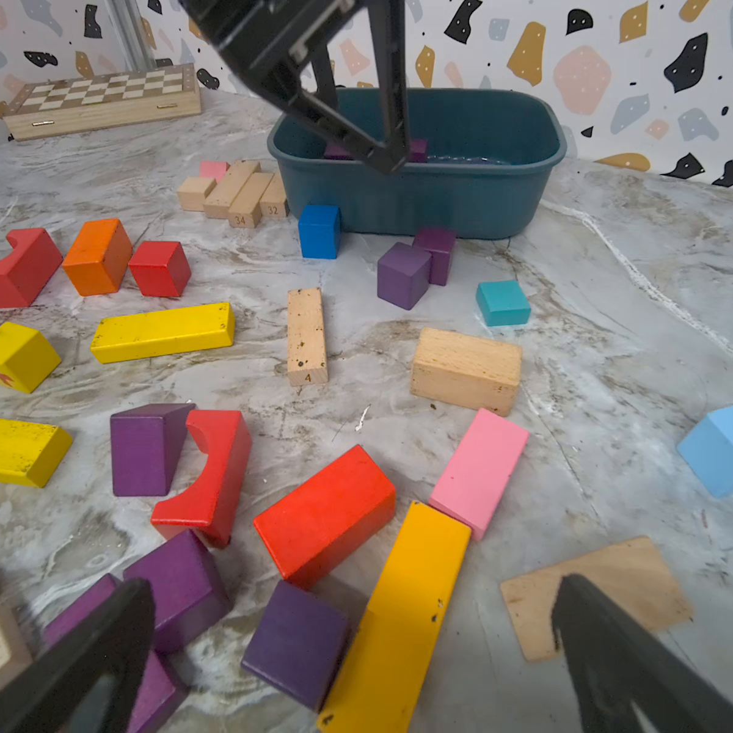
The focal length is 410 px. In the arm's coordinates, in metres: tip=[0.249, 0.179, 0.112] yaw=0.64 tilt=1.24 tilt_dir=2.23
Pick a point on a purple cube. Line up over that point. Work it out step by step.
Purple cube: pixel (294, 652)
Going straight down, the gripper lands at: (370, 674)
Error right in the image ~ -0.027 m
Error up in the image ~ 0.004 m
Image right, in the arm's axes = (cos(yaw), sin(yaw)) = (cos(0.64), sin(0.64)) = (0.802, 0.597)
Image up, in the arm's axes = (-sin(yaw), cos(yaw)) = (-0.597, 0.802)
Move = error right * image right + error up * image up = -0.027 * (0.802, 0.597) + 0.004 * (-0.597, 0.802) = (-0.024, -0.013) m
New position = tip + move = (0.249, 0.179) + (-0.024, -0.013) = (0.225, 0.166) m
Distance to move = sqrt((-0.024)**2 + (-0.013)**2) = 0.027 m
Already lined up (within 0.02 m)? 0.027 >= 0.02, so no
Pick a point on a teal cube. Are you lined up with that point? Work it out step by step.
Teal cube: pixel (501, 299)
Going straight down, the gripper lands at: (370, 674)
Error right in the image ~ 0.095 m
Error up in the image ~ 0.203 m
Image right, in the arm's axes = (cos(yaw), sin(yaw)) = (cos(0.64), sin(0.64)) = (0.802, 0.597)
Image up, in the arm's axes = (-sin(yaw), cos(yaw)) = (-0.597, 0.802)
Move = error right * image right + error up * image up = 0.095 * (0.802, 0.597) + 0.203 * (-0.597, 0.802) = (-0.045, 0.220) m
New position = tip + move = (0.249, 0.179) + (-0.045, 0.220) = (0.204, 0.399) m
Distance to move = sqrt((-0.045)**2 + 0.220**2) = 0.225 m
Lined up (within 0.02 m)? 0.225 >= 0.02, so no
